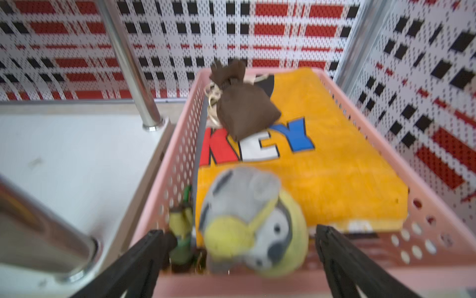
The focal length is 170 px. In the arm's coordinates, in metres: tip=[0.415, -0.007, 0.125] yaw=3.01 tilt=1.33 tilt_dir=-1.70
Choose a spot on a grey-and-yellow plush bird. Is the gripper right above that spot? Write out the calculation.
Grey-and-yellow plush bird: at (257, 222)
Going straight down, the gripper lands at: (239, 244)
Gap right in the image ≈ 0.011 m
Gap up in the image ≈ 0.010 m
Image right, in the arm's axes = (cos(yaw), sin(yaw)) = (cos(3.01), sin(3.01)) = (-0.991, 0.131)
Image up, in the arm's axes = (-sin(yaw), cos(yaw)) = (-0.131, -0.991)
Move = gap right · image right + gap up · image up = 0.011 · (-0.991, 0.131) + 0.010 · (-0.131, -0.991) = (-0.012, -0.008) m
Target = tip + move = (0.415, -0.007) + (-0.012, -0.008) = (0.403, -0.015) m
Distance to move = √((-0.012)² + (-0.008)²) = 0.014 m
Lined up (within 0.02 m)? 0.014 < 0.02, so yes
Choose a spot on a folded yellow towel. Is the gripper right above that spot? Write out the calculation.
Folded yellow towel: at (321, 160)
Going straight down, the gripper lands at: (239, 244)
Gap right in the image ≈ 0.090 m
Gap up in the image ≈ 0.092 m
Image right, in the arm's axes = (cos(yaw), sin(yaw)) = (cos(3.01), sin(3.01)) = (-0.991, 0.131)
Image up, in the arm's axes = (-sin(yaw), cos(yaw)) = (-0.131, -0.991)
Move = gap right · image right + gap up · image up = 0.090 · (-0.991, 0.131) + 0.092 · (-0.131, -0.991) = (-0.101, -0.079) m
Target = tip + move = (0.415, -0.007) + (-0.101, -0.079) = (0.314, -0.086) m
Distance to move = √((-0.101)² + (-0.079)²) = 0.128 m
Lined up (within 0.02 m)? 0.128 ≥ 0.02, so no
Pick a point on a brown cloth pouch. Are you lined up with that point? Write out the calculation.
Brown cloth pouch: at (245, 108)
Going straight down, the gripper lands at: (239, 244)
Gap right in the image ≈ 0.005 m
Gap up in the image ≈ 0.151 m
Image right, in the arm's axes = (cos(yaw), sin(yaw)) = (cos(3.01), sin(3.01)) = (-0.991, 0.131)
Image up, in the arm's axes = (-sin(yaw), cos(yaw)) = (-0.131, -0.991)
Move = gap right · image right + gap up · image up = 0.005 · (-0.991, 0.131) + 0.151 · (-0.131, -0.991) = (-0.025, -0.149) m
Target = tip + move = (0.415, -0.007) + (-0.025, -0.149) = (0.390, -0.156) m
Distance to move = √((-0.025)² + (-0.149)²) = 0.151 m
Lined up (within 0.02 m)? 0.151 ≥ 0.02, so no
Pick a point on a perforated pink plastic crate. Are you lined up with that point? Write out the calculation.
Perforated pink plastic crate: at (180, 144)
Going straight down, the gripper lands at: (239, 244)
Gap right in the image ≈ -0.074 m
Gap up in the image ≈ 0.119 m
Image right, in the arm's axes = (cos(yaw), sin(yaw)) = (cos(3.01), sin(3.01)) = (-0.991, 0.131)
Image up, in the arm's axes = (-sin(yaw), cos(yaw)) = (-0.131, -0.991)
Move = gap right · image right + gap up · image up = -0.074 · (-0.991, 0.131) + 0.119 · (-0.131, -0.991) = (0.058, -0.128) m
Target = tip + move = (0.415, -0.007) + (0.058, -0.128) = (0.473, -0.135) m
Distance to move = √(0.058² + (-0.128)²) = 0.141 m
Lined up (within 0.02 m)? 0.141 ≥ 0.02, so no
